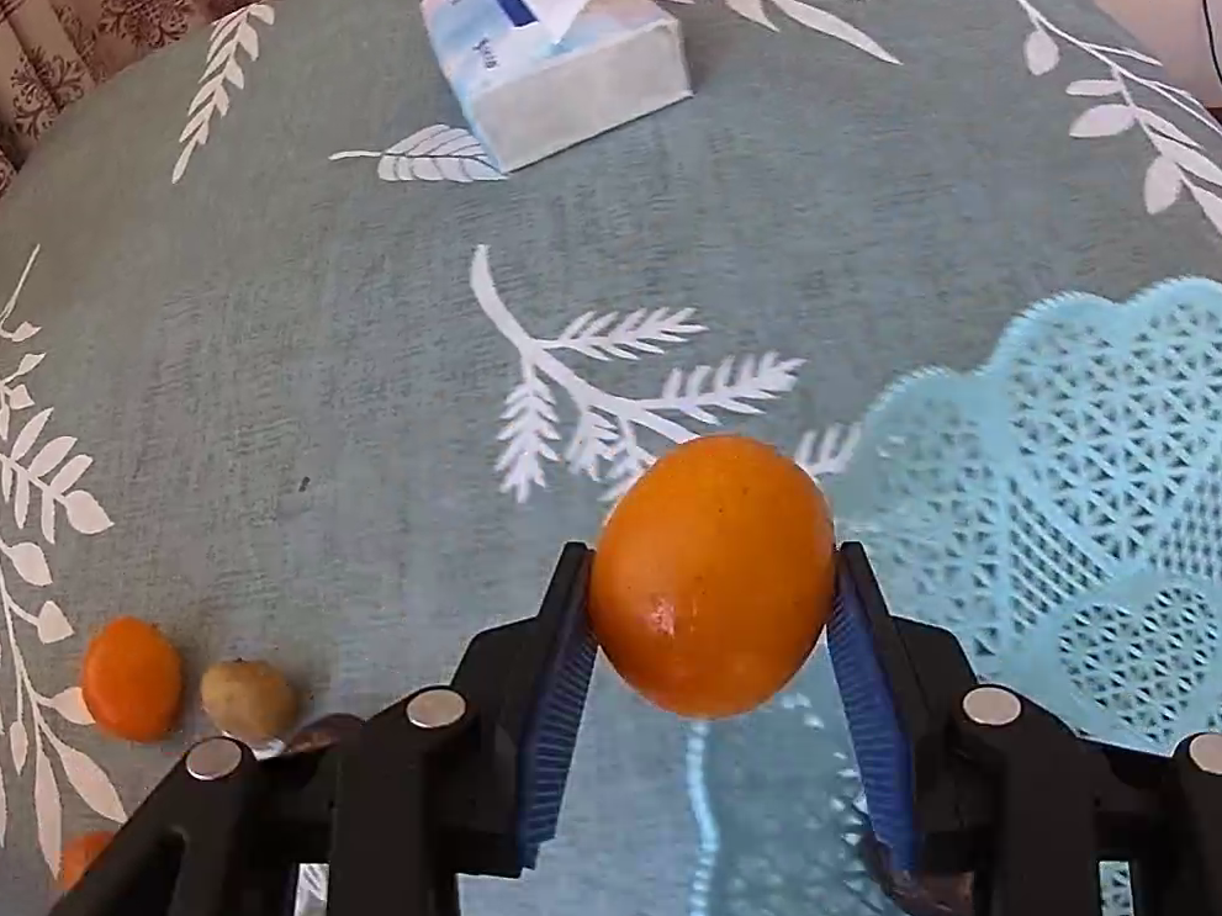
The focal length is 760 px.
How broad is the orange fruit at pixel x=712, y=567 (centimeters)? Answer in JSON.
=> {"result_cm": 3.6}
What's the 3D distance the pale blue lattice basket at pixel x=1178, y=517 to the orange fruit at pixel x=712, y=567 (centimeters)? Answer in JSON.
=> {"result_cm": 14.5}
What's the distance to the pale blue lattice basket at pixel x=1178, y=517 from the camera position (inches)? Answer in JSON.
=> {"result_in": 6.8}
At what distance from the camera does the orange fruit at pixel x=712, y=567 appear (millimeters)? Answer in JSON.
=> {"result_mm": 103}
